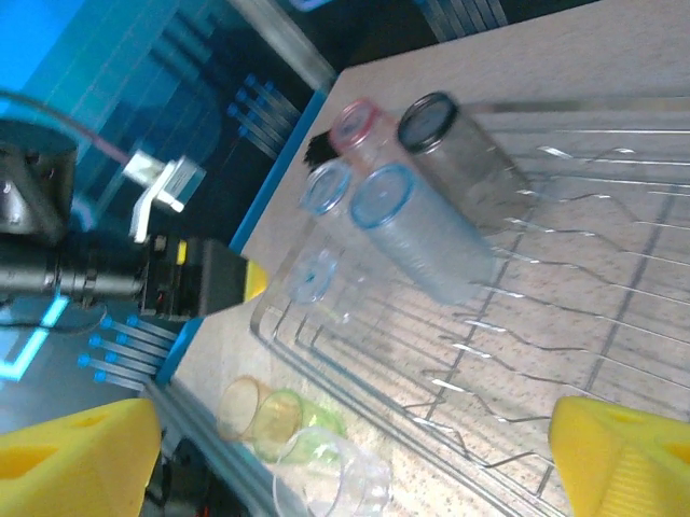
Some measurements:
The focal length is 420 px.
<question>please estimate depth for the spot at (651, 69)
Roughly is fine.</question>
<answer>Around 438 mm.</answer>
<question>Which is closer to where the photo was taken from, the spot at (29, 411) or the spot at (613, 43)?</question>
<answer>The spot at (613, 43).</answer>
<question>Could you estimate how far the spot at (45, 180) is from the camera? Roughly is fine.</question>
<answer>Around 272 mm.</answer>
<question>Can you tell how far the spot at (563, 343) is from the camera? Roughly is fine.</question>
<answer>Around 370 mm.</answer>
